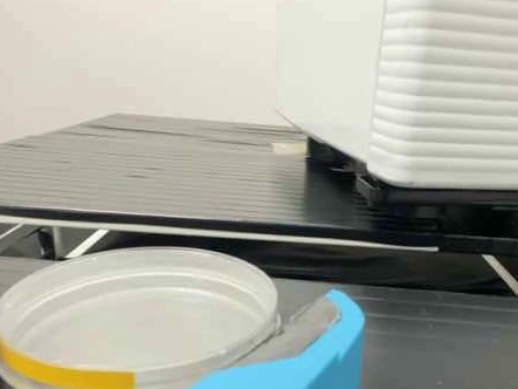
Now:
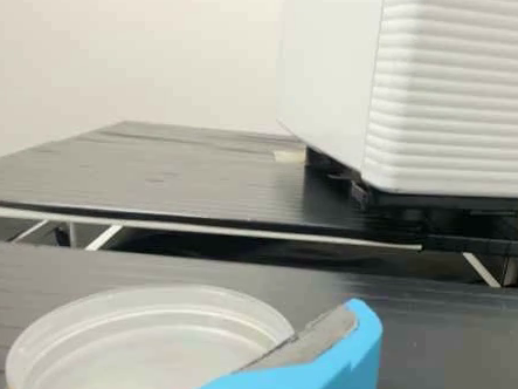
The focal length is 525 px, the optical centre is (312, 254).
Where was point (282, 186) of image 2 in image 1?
[281, 182]
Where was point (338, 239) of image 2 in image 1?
[344, 241]
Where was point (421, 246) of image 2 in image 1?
[437, 248]
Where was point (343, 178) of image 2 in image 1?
[347, 171]
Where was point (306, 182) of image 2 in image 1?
[308, 176]
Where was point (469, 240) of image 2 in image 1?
[492, 241]
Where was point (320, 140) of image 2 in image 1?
[323, 130]
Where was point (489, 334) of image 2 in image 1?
out of view
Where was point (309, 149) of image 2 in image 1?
[310, 140]
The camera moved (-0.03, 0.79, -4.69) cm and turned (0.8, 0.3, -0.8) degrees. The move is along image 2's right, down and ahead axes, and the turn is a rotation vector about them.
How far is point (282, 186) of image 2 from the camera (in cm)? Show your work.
In image 1: (281, 182)
Lens distortion: small
Without the rotation = (281, 182) rotated by (-0.8, -0.3, 0.8) degrees = (279, 189)
Parallax in x = 279 - 282 = -3 px, too small to triangulate
Depth ≈ 51.1 cm
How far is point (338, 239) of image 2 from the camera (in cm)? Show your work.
In image 1: (344, 241)
Lens distortion: small
Without the rotation = (344, 241) rotated by (-0.8, -0.3, 0.8) degrees = (341, 249)
Parallax in y = 249 - 239 = 10 px
Pixels from centre = 249 - 254 = -5 px
Depth = (focal length × move down - pixels from centre × move ahead) / parallax = (525 × 0.79 - (-5) × (-4.69)) / 10 = (414.75 - 23.45) / 10 = 391.3 / 10 = 39.1 cm
